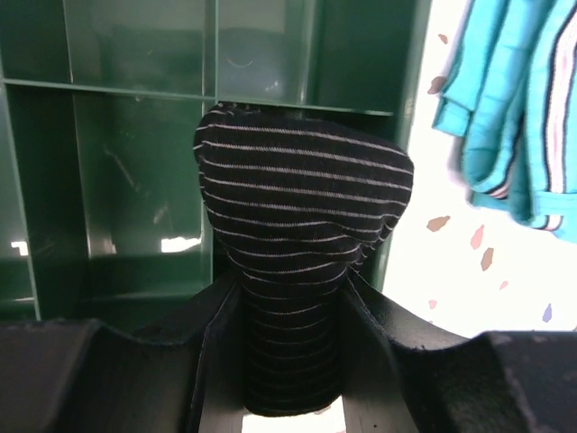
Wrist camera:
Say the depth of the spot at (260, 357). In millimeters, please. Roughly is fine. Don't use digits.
one hundred eleven millimetres
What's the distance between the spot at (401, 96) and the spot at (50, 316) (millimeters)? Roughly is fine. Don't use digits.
one hundred fifty-five millimetres
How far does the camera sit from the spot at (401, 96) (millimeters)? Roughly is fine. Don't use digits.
one hundred seventeen millimetres
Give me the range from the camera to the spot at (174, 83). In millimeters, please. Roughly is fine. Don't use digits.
one hundred sixty-nine millimetres
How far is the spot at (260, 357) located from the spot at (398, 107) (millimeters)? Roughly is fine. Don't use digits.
ninety-three millimetres
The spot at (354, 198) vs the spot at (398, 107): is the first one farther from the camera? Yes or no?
no
